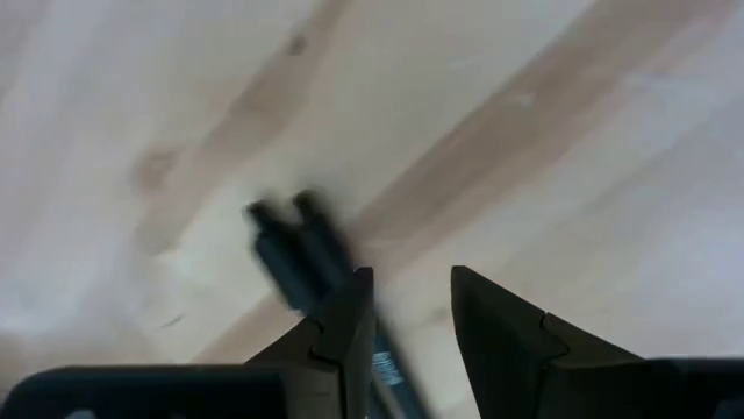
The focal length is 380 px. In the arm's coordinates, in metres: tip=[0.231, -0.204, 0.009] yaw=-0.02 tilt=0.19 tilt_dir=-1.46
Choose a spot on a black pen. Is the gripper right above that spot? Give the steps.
Black pen: at (322, 248)
Spot straight below the gripper: (404, 243)
Offset right in the picture ≈ -0.026 m
Offset up in the picture ≈ 0.004 m
Picture right, in the arm's axes = (cos(yaw), sin(yaw)) = (cos(-0.02), sin(-0.02)) = (1.000, -0.020)
Picture up, in the arm's axes = (-sin(yaw), cos(yaw)) = (0.020, 1.000)
Move = offset right * picture right + offset up * picture up = -0.026 * (1.000, -0.020) + 0.004 * (0.020, 1.000) = (-0.026, 0.005) m
New position = tip + move = (0.231, -0.204) + (-0.026, 0.005) = (0.205, -0.199) m
Length of the move = sqrt((-0.026)^2 + 0.005^2) = 0.026 m
Lined up (within 0.02 m)? 0.026 >= 0.02, so no
